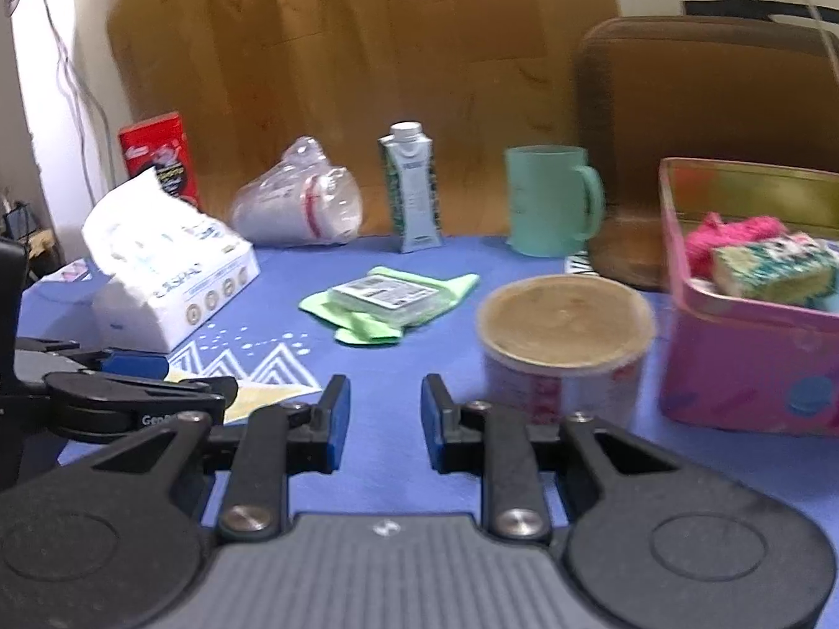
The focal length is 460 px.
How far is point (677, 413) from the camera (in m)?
0.181
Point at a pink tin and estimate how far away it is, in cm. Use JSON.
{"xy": [769, 369], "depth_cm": 14.3}
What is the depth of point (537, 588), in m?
0.041
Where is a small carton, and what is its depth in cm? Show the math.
Position in the image: (412, 186)
Opposite edges: (401, 121), (424, 248)
Span in pixels = √((424 − 401)² + (248 − 121)²) = 129 px
Real span ≈ 13.1 cm
Depth = focal length × real span ÷ span in pixels = 460 × 13.1 ÷ 129 = 46.7 cm
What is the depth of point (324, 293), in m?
0.384
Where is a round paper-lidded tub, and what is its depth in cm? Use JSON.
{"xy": [565, 344], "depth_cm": 18.0}
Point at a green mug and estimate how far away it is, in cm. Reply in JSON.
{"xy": [552, 201], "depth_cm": 39.2}
